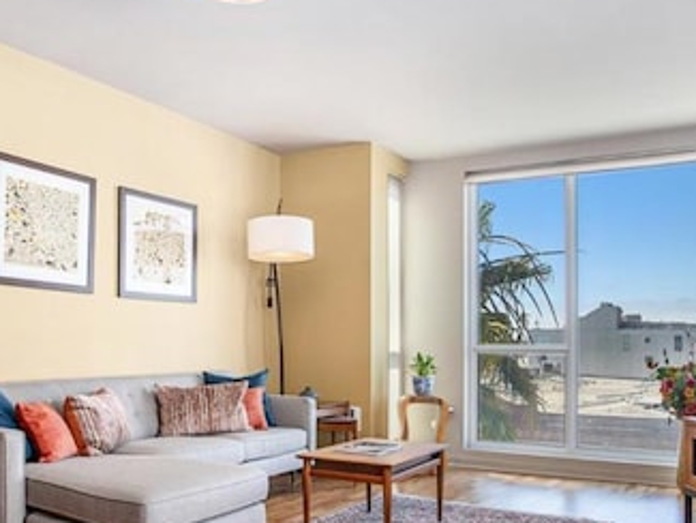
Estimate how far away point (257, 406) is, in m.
4.648
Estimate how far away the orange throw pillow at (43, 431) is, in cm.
329.5
